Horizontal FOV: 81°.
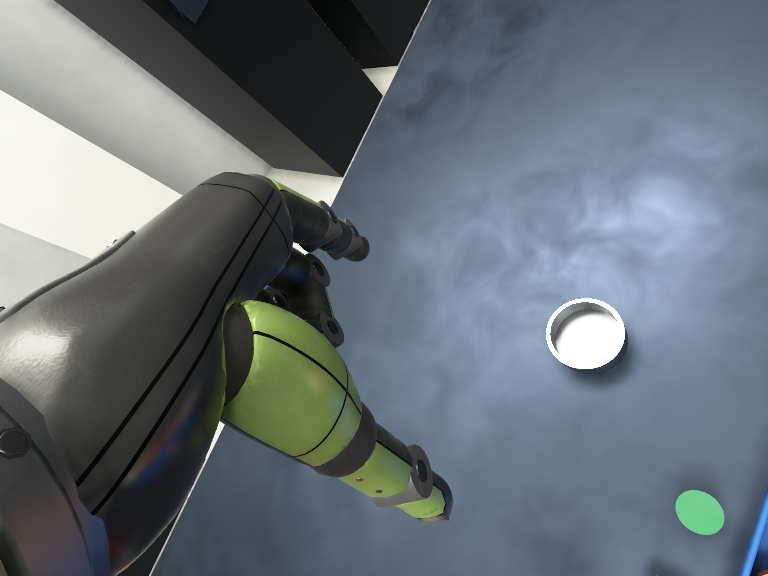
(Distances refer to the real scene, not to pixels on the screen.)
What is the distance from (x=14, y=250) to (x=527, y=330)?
1832 mm

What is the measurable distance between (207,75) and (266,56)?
0.203m

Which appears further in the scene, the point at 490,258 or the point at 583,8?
the point at 583,8

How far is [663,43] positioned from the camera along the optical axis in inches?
15.30

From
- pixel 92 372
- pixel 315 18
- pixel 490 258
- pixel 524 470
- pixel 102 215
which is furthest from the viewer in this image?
pixel 315 18

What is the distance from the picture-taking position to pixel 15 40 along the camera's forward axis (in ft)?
4.674

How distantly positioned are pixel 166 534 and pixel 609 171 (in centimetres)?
191.9

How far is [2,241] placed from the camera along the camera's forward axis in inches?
59.98

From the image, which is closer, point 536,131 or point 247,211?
point 247,211

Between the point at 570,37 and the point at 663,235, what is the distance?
0.238 meters

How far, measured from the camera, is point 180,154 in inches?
73.85

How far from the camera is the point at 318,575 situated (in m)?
0.387

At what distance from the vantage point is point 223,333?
93mm

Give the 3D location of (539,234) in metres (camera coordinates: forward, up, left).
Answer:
(0.388, 0.046, -0.133)

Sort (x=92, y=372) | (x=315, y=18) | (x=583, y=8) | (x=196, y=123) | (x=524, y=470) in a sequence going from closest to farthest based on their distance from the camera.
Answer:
(x=92, y=372) → (x=524, y=470) → (x=583, y=8) → (x=315, y=18) → (x=196, y=123)

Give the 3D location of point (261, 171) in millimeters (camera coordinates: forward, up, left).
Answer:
(2169, 558, 587)

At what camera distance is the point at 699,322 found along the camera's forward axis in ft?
0.989

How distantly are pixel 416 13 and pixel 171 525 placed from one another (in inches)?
89.63

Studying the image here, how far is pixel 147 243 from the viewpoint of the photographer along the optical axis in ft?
0.315

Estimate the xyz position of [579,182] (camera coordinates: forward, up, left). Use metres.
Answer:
(0.385, 0.090, -0.166)

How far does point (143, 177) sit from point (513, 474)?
1585mm

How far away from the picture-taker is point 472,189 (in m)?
0.445

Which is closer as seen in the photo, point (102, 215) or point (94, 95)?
point (102, 215)
